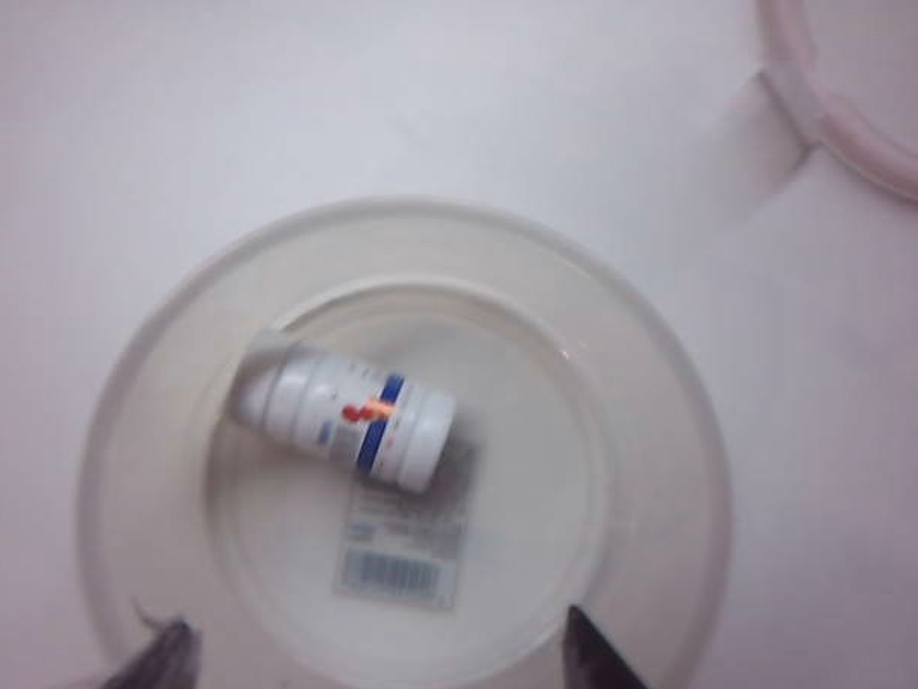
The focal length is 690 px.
Q1. If I wanted my jaws lined up with the bottle at x=352, y=413, how far would I slide sideways in metres? No need to be exact.
A1. left: 0.02 m

Q2. How far to go forward till I'm level with the bottle at x=352, y=413 in metres? No need to be exact.
A2. about 0.10 m

